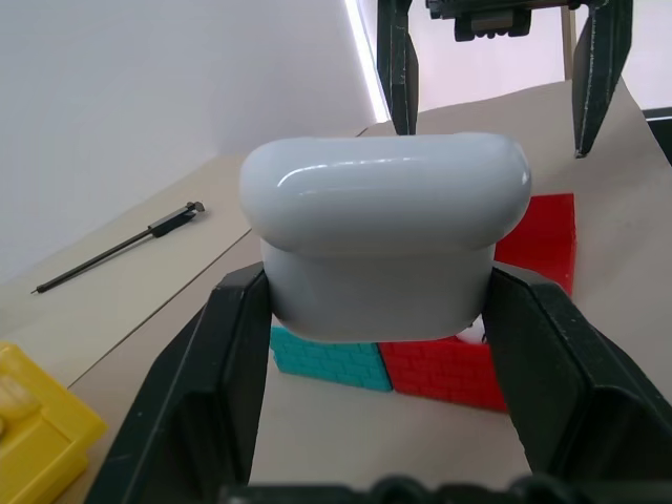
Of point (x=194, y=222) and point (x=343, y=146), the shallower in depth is point (x=343, y=146).
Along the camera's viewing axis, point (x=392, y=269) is eight centimetres out.
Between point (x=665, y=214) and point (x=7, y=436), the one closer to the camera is point (x=7, y=436).
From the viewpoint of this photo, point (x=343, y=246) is eight centimetres away.
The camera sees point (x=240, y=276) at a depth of nine centimetres.
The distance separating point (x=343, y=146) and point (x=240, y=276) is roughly four centimetres.
